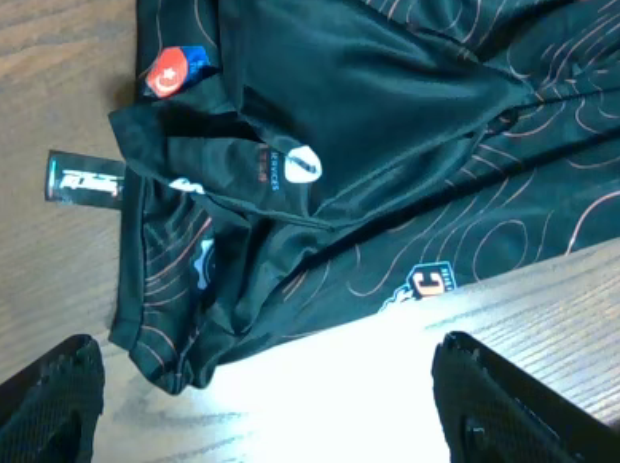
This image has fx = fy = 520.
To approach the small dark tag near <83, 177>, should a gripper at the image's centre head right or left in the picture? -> left
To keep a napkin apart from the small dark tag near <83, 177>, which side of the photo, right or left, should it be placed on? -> right
